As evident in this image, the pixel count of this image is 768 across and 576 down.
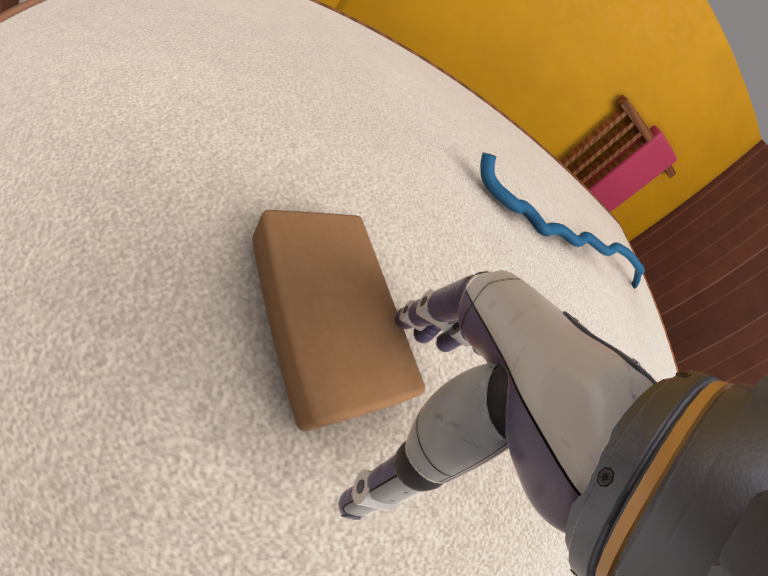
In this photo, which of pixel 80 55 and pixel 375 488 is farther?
pixel 80 55

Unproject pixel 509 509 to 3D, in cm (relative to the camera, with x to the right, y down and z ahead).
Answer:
(10.5, 18.6, 23.4)

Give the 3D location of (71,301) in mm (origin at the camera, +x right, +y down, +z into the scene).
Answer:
(-183, 8, 143)

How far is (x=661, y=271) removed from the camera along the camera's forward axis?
184.0cm

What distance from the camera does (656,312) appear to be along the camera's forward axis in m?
0.871

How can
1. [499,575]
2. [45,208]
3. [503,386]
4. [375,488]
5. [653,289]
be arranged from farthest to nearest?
[653,289], [499,575], [45,208], [375,488], [503,386]

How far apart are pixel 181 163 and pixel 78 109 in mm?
131

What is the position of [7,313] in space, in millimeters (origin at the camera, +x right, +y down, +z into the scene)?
(-219, 15, 113)

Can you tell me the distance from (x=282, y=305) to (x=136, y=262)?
0.103 metres

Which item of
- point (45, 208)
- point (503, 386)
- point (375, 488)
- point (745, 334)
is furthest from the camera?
point (745, 334)

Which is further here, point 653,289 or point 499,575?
point 653,289

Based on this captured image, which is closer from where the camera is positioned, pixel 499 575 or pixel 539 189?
pixel 499 575

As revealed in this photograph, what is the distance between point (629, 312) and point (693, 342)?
158.9cm

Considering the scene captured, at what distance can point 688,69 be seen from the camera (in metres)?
1.052

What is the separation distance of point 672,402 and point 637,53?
199.0cm

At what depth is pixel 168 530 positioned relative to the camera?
0.393ft

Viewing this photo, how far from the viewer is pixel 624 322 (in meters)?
0.602

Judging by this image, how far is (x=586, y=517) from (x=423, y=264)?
0.283 meters

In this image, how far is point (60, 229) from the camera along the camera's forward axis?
153mm

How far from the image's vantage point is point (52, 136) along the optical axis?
16.8cm

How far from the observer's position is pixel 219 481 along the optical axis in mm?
149

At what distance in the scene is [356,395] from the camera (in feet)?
0.598

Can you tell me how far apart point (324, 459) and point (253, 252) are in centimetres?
14.7
